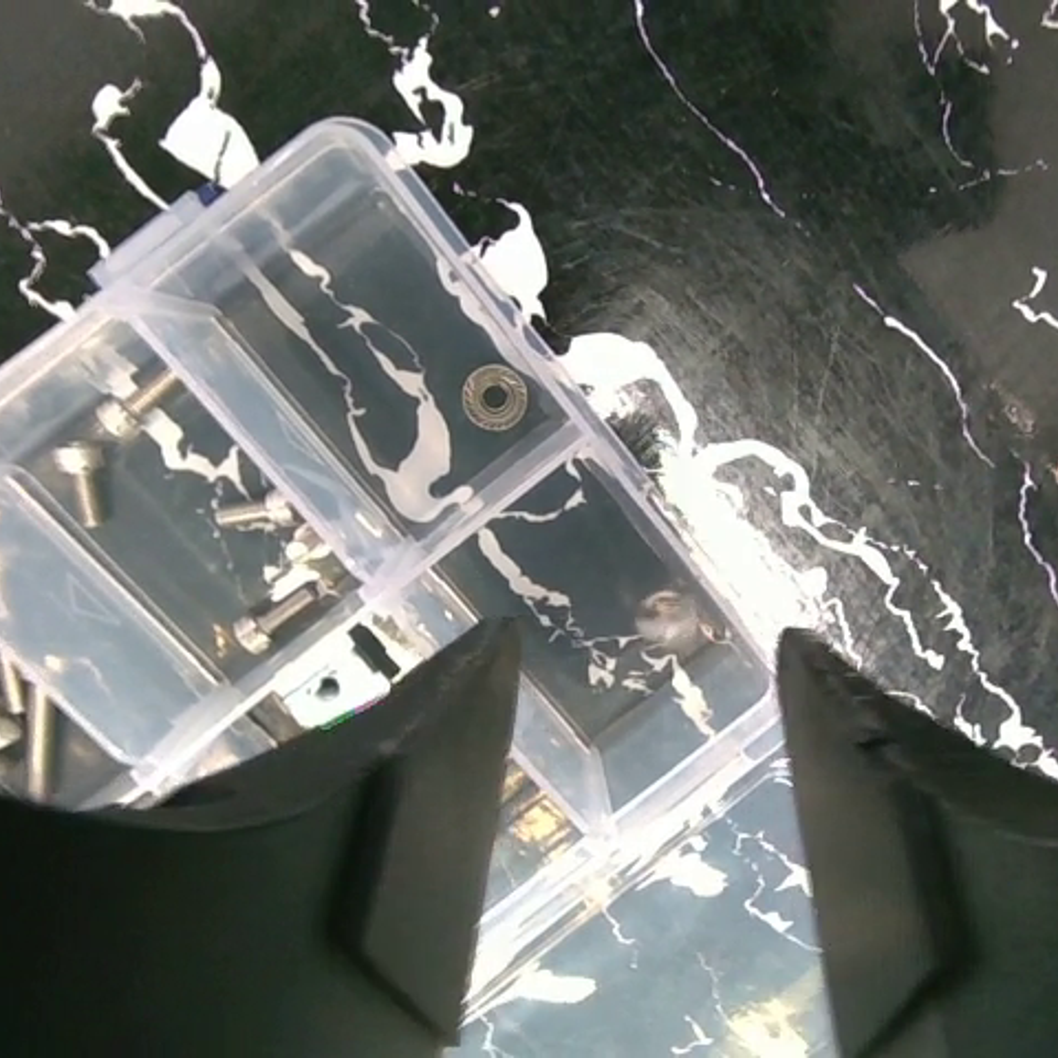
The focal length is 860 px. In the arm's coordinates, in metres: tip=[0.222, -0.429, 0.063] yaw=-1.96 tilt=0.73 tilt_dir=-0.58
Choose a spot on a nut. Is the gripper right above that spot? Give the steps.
Nut: at (490, 397)
Where the gripper would land: (613, 590)
Offset right in the image ≈ -0.027 m
Offset up in the image ≈ 0.043 m
Image right, in the arm's axes = (cos(yaw), sin(yaw)) = (cos(-1.96), sin(-1.96)) = (-0.379, -0.925)
Image up, in the arm's axes = (-sin(yaw), cos(yaw)) = (0.925, -0.379)
Move = offset right * image right + offset up * image up = -0.027 * (-0.379, -0.925) + 0.043 * (0.925, -0.379) = (0.050, 0.009) m
Target = tip + move = (0.222, -0.429) + (0.050, 0.009) = (0.272, -0.420) m
Length of the move = sqrt(0.050^2 + 0.009^2) = 0.051 m
Lined up (within 0.02 m)? 0.051 >= 0.02, so no
